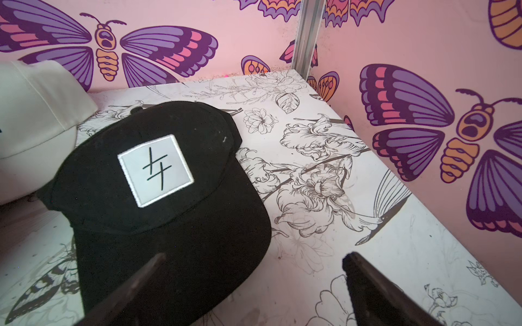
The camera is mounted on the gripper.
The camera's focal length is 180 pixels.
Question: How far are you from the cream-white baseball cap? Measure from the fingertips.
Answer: 35.6 cm

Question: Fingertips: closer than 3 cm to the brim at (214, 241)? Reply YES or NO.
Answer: NO

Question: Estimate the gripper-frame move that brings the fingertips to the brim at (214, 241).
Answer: left by 3.6 cm; down by 3.9 cm; forward by 4.7 cm

